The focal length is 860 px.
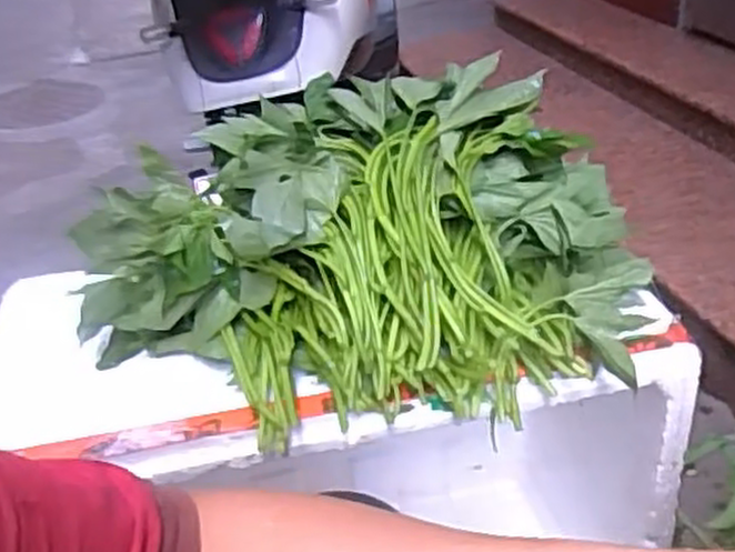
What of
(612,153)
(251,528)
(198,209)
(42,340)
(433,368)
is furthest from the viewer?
(612,153)

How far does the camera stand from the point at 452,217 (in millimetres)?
701

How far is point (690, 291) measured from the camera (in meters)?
1.25

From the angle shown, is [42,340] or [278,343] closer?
[278,343]

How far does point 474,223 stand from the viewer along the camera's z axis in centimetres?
69.3

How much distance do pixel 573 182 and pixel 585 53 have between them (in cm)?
138.9

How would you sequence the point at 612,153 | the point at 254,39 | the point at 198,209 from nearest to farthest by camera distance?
the point at 198,209 < the point at 254,39 < the point at 612,153

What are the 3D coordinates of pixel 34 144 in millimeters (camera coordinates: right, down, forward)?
(-857, -338, 2204)

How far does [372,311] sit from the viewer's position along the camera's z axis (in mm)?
649

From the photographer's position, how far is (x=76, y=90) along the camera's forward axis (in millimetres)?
2592

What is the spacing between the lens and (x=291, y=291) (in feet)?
2.23

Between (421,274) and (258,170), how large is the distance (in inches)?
5.80

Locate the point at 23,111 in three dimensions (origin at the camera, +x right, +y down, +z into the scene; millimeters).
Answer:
(-955, -457, 2375)

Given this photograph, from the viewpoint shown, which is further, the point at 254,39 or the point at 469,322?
the point at 254,39

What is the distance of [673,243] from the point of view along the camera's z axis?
53.96 inches

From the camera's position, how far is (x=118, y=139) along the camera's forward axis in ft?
7.04

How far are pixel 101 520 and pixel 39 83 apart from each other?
2.44m

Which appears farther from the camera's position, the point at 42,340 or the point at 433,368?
the point at 42,340

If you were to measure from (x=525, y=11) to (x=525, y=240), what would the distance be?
1.62 meters

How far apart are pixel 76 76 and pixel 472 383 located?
232.7 centimetres

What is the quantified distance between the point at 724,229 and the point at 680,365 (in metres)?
0.81

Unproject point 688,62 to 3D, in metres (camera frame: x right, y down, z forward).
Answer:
(0.688, -0.457, 1.830)

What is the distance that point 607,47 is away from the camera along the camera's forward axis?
1963mm
